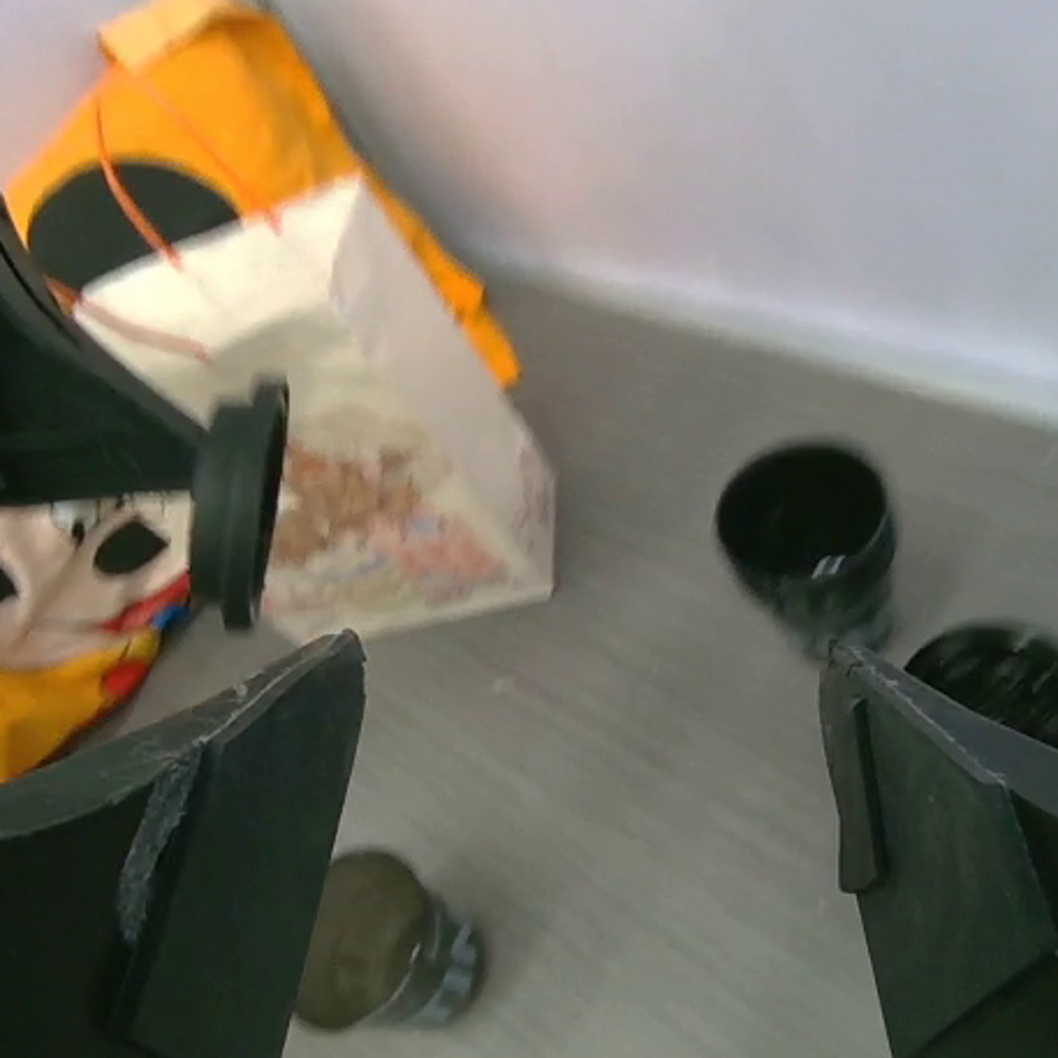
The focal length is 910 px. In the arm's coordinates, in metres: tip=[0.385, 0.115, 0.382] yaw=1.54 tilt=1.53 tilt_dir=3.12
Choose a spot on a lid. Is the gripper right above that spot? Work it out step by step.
Lid: at (239, 508)
Going straight down, the gripper lands at: (869, 1041)
Gap right in the image ≈ -0.127 m
Gap up in the image ≈ 0.101 m
Image right, in the arm's axes = (cos(yaw), sin(yaw)) = (cos(1.54), sin(1.54)) = (0.031, 1.000)
Image up, in the arm's axes = (-sin(yaw), cos(yaw)) = (-1.000, 0.031)
Move = gap right * image right + gap up * image up = -0.127 * (0.031, 1.000) + 0.101 * (-1.000, 0.031) = (-0.105, -0.124) m
New position = tip + move = (0.385, 0.115) + (-0.105, -0.124) = (0.280, -0.009) m
Distance to move = sqrt((-0.105)^2 + (-0.124)^2) = 0.162 m
Lined up (within 0.02 m)? 0.162 >= 0.02, so no
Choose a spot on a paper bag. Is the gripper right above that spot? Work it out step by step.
Paper bag: at (401, 464)
Going straight down, the gripper lands at: (869, 1041)
Gap right in the image ≈ -0.201 m
Gap up in the image ≈ 0.294 m
Image right, in the arm's axes = (cos(yaw), sin(yaw)) = (cos(1.54), sin(1.54)) = (0.031, 1.000)
Image up, in the arm's axes = (-sin(yaw), cos(yaw)) = (-1.000, 0.031)
Move = gap right * image right + gap up * image up = -0.201 * (0.031, 1.000) + 0.294 * (-1.000, 0.031) = (-0.300, -0.192) m
New position = tip + move = (0.385, 0.115) + (-0.300, -0.192) = (0.085, -0.077) m
Distance to move = sqrt((-0.300)^2 + (-0.192)^2) = 0.356 m
Lined up (within 0.02 m)? 0.356 >= 0.02, so no
